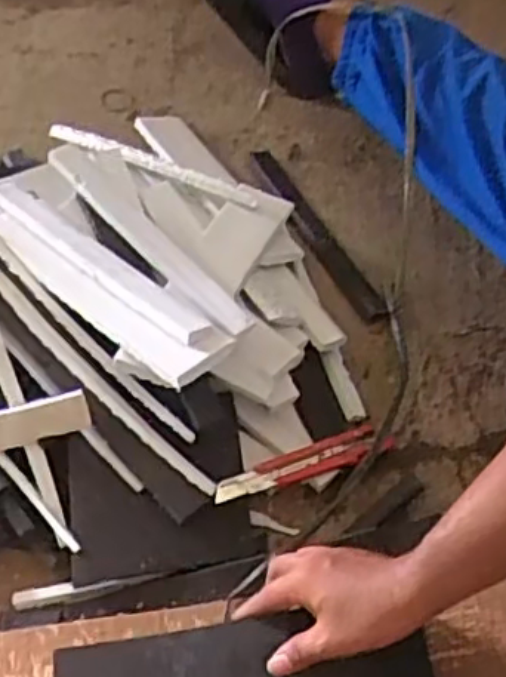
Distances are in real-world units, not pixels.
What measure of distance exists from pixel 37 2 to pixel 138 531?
747mm

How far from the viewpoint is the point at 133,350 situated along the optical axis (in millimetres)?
734

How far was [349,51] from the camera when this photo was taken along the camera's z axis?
941 millimetres

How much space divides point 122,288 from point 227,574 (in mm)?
269

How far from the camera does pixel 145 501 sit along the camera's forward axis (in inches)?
29.56

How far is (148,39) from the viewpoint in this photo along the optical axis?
1138 millimetres

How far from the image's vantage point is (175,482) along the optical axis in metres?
0.750

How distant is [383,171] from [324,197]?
0.071 m

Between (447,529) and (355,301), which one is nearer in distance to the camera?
(447,529)

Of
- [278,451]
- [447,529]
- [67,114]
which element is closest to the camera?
[447,529]

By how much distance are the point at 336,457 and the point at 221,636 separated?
0.194 m

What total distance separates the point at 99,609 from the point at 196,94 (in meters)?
0.623

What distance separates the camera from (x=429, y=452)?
782 millimetres

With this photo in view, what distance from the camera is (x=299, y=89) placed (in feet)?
3.377

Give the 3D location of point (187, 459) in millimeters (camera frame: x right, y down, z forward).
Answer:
(-57, 106, 752)

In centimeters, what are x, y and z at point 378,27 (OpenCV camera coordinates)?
(13.2, -32.5, 91.9)

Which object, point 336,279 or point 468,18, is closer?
point 336,279

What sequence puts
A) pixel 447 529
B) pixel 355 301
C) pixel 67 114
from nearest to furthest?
1. pixel 447 529
2. pixel 355 301
3. pixel 67 114

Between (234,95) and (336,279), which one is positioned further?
(234,95)

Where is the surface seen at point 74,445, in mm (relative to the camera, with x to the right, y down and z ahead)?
(-157, 94, 765)

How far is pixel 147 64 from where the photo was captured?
1.128 metres

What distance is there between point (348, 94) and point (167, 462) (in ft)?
1.523

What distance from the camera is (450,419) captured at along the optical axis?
803 millimetres
